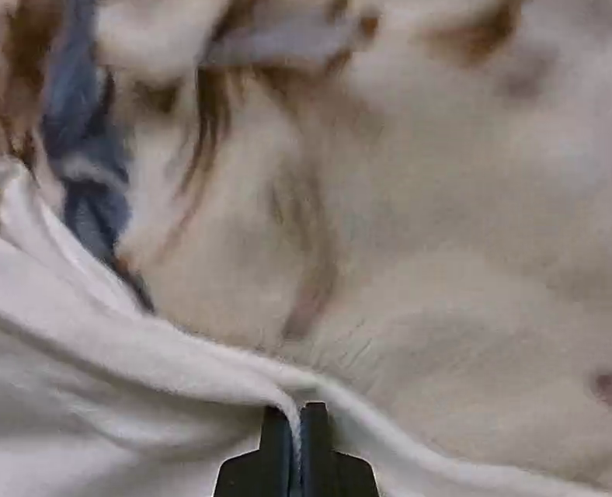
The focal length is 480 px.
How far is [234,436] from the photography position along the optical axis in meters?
0.114

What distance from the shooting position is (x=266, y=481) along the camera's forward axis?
0.274 feet

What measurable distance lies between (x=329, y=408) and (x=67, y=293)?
0.086 m

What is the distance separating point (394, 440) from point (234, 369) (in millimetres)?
42

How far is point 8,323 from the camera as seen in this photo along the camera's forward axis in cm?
13.4

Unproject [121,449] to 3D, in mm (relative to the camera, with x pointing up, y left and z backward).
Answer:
(-58, 54, -124)

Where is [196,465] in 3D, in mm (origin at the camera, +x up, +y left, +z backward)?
(-59, 30, -119)

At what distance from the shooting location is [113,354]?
0.397 feet

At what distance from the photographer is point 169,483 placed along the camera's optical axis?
121 millimetres

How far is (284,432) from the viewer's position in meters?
0.100

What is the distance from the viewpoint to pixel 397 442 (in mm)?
103

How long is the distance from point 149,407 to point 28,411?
5.6 centimetres

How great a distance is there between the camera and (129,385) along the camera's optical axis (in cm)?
12.0

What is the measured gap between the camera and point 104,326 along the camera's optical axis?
0.410 ft

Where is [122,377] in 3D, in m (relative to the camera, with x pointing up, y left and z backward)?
(-0.035, 0.050, -0.120)
